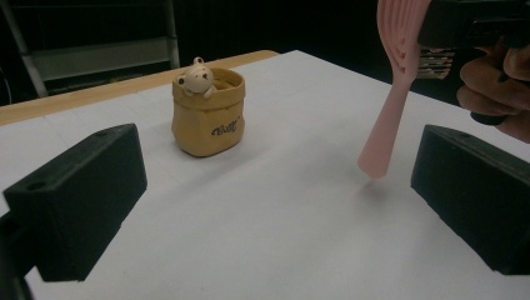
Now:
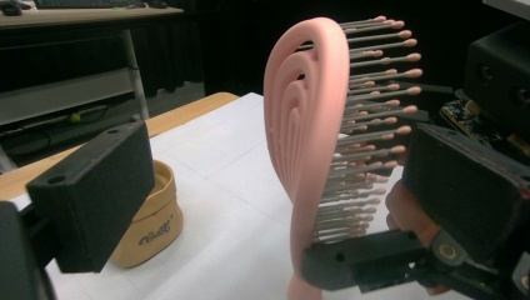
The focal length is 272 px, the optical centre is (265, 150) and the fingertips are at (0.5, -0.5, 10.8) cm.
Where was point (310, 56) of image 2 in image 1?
out of view
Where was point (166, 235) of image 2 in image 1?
[232, 135]
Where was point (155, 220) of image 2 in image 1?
[227, 115]
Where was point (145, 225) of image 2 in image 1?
[218, 117]
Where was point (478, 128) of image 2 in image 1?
out of view
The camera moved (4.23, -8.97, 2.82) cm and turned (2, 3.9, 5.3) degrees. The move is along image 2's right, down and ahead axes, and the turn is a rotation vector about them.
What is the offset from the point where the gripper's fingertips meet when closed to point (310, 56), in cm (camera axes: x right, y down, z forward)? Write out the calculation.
Match in image 1: out of view, so can't triangulate
Estimated depth: about 8.8 cm
Right of the camera = (x - centre x) * depth / focal length = (310 - 265) * 8.8 / 272 = 1.5 cm
Down from the camera = (y - centre y) * depth / focal length = (56 - 150) * 8.8 / 272 = -3.0 cm
Offset = (right, down, depth) - fingertips = (1.5, -3.0, 8.8) - (0.5, -0.5, 10.8) = (1.0, -2.5, -2.0) cm
Between the fingers? no
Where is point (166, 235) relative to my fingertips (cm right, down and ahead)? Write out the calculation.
Match in image 1: (232, 135)
Lens distortion: small
Corrected for the turn = (232, 135) rotated by (-2, -3.9, -5.3) degrees = (212, 148)
Disparity in y = 148 - 235 = -87 px
Pixels from centre = 148 - 150 = -2 px
Depth = (focal length * move down - pixels from centre * move ahead) / disparity = (272 * (-8.97) - (-2) * 2.82) / (-87) = (-2439.84 - (-5.64)) / (-87) = -2434.2 / (-87) = 28.0 cm
Right of the camera = (x - centre x) * depth / focal length = (166 - 265) * 28.0 / 272 = -10.2 cm
Down from the camera = (y - centre y) * depth / focal length = (235 - 150) * 28.0 / 272 = 8.8 cm
Offset = (right, down, depth) - fingertips = (-10.2, 8.8, 28.0) - (0.5, -0.5, 10.8) = (-10.7, 9.3, 17.2) cm
Between the fingers? no
